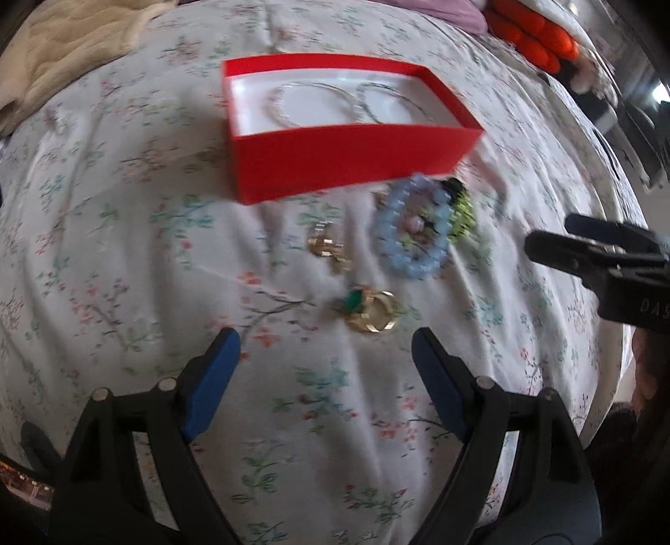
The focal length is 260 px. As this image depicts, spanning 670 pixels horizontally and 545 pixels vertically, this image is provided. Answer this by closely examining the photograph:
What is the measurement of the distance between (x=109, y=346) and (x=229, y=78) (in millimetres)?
194

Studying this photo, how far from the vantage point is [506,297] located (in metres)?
0.167

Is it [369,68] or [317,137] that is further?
[369,68]

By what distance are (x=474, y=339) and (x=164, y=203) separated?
224 millimetres

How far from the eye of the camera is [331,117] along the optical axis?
15.1cm

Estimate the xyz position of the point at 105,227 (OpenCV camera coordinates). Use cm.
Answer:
(-15.7, -2.6, 13.5)

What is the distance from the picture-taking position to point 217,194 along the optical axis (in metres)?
0.151

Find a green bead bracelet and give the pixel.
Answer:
[460,209]

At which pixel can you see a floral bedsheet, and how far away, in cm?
[104, 251], 13.0 cm

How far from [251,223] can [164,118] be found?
0.144 metres

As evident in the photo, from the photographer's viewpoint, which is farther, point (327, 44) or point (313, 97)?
point (327, 44)

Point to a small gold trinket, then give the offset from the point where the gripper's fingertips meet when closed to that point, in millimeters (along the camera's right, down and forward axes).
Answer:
[327,247], offset (2, -45, 26)

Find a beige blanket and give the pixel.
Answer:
(63, 42)

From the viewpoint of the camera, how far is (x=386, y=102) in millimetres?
170

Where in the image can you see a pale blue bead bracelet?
[413,228]

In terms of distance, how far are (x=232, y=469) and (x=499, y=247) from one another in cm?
24.4

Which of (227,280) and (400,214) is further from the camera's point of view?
(400,214)

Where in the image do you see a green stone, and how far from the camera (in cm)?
(371, 310), 14.9 cm

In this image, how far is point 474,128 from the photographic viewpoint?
158mm

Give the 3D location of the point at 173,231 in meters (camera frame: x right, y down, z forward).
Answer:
(-0.093, -0.020, 0.140)

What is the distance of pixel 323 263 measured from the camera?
0.501 feet

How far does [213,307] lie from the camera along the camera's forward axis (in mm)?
130

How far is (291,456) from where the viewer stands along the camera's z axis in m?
0.107
